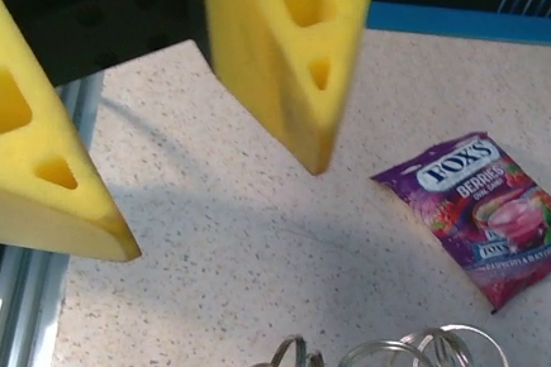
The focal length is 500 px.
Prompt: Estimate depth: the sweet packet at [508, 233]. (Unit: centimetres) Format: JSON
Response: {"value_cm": 42.4}

